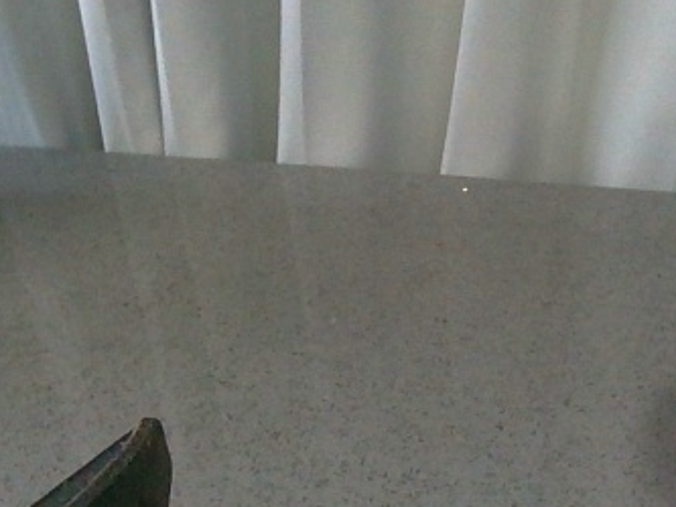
> Report the depth value at pixel (266, 203). [metres] Answer in JSON.
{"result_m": 0.725}
> Work out how far pixel (563, 183) is from the camera's viewpoint. [metres] Answer in JSON.
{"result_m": 0.740}
> How far is pixel (563, 183) away from pixel (134, 65)? [metres] Answer in JSON.
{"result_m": 0.407}
> Report the depth value at pixel (134, 65). [metres] Answer in JSON.
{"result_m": 0.761}
> How much distance separates the camera from pixel (607, 134)? [metres] Answer in JSON.
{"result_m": 0.704}
> Pixel (409, 264) is how far from the camera? [metres] Answer in JSON.
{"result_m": 0.617}
